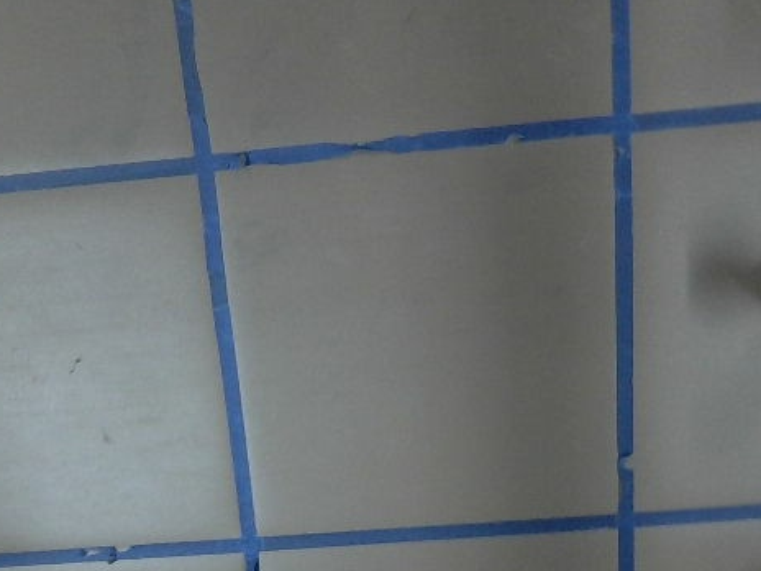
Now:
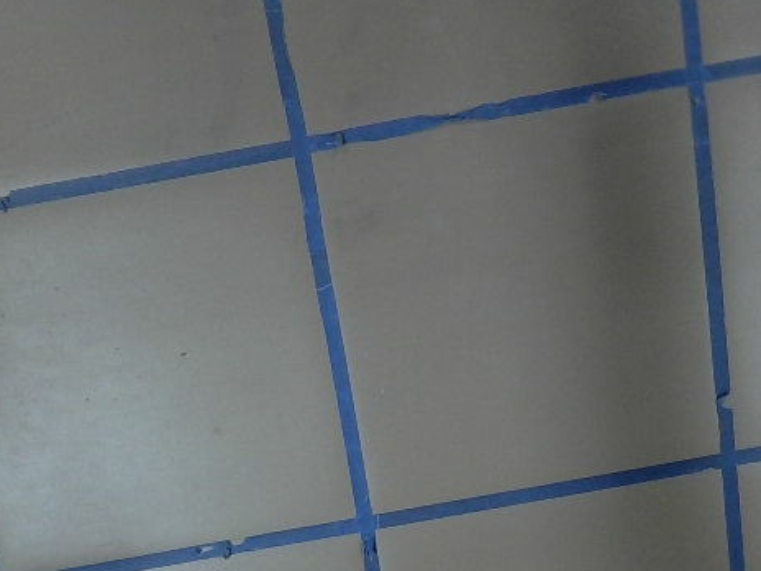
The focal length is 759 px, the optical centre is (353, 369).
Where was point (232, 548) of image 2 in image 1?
[116, 555]
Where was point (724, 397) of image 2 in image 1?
[626, 458]
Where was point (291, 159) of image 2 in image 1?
[194, 176]
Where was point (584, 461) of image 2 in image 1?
[475, 507]
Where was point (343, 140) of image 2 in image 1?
[248, 161]
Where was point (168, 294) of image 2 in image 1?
[65, 300]
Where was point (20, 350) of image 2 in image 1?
out of view
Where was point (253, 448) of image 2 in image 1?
[142, 460]
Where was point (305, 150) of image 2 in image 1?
[209, 168]
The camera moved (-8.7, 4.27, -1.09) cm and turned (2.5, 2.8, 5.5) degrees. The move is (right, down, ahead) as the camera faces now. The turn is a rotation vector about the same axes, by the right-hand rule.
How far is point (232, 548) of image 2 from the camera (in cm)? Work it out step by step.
Match in image 1: (116, 555)
Lens distortion: small
Corrected for the turn = (116, 555) rotated by (-2.5, -2.8, -5.5) degrees = (93, 618)
Shift in x = 93 - 232 = -139 px
Pixels from centre = 93 - 353 = -260 px
Depth = (focal length × move right - pixels from centre × move ahead) / shift = (759 × (-8.7) - (-260) × (-1.09)) / (-139) = (-6603.3 - 283.4) / (-139) = -6886.7 / (-139) = 49.5 cm
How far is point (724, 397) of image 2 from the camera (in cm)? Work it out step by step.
Match in image 1: (626, 458)
Lens distortion: small
Corrected for the turn = (626, 458) rotated by (-2.5, -2.8, -5.5) degrees = (595, 465)
Shift in x = 595 - 724 = -129 px
Pixels from centre = 595 - 353 = 242 px
Depth = (focal length × move right - pixels from centre × move ahead) / shift = (759 × (-8.7) - 242 × (-1.09)) / (-129) = (-6603.3 - (-263.78)) / (-129) = -6339.52 / (-129) = 49.1 cm
